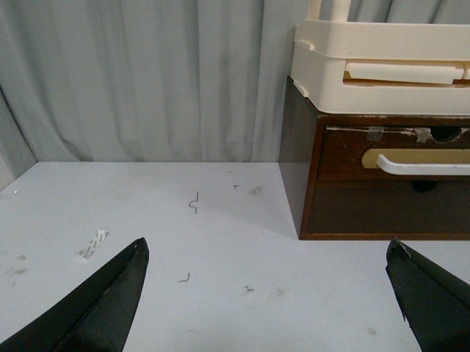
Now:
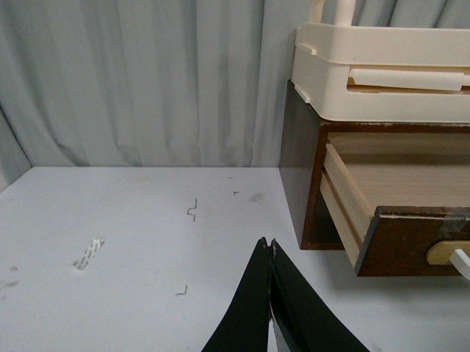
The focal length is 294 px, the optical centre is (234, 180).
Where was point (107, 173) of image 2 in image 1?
[110, 168]
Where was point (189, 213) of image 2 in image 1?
[190, 205]
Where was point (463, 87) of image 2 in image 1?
[454, 81]
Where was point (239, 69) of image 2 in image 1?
[239, 65]
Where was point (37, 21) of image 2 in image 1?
[43, 19]
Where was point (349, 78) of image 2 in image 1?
[345, 72]
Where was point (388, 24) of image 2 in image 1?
[385, 20]
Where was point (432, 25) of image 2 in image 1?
[428, 21]
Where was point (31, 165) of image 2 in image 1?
[36, 160]
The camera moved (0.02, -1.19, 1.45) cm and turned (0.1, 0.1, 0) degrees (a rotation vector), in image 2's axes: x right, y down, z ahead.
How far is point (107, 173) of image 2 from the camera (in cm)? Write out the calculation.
Same point in image 1: (110, 168)
Lens distortion: small
With the camera's turn undone = (110, 168) rotated by (-0.1, -0.1, 0) degrees = (109, 169)
Disparity in y = 169 - 173 = -4 px, too small to triangulate
Depth ≈ 69.4 cm
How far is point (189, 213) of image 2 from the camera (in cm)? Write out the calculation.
Same point in image 1: (190, 205)
Lens distortion: small
With the camera's turn undone = (190, 205) rotated by (-0.1, -0.1, 0) degrees = (189, 206)
Disparity in y = 206 - 213 = -7 px, too small to triangulate
Depth ≈ 55.4 cm
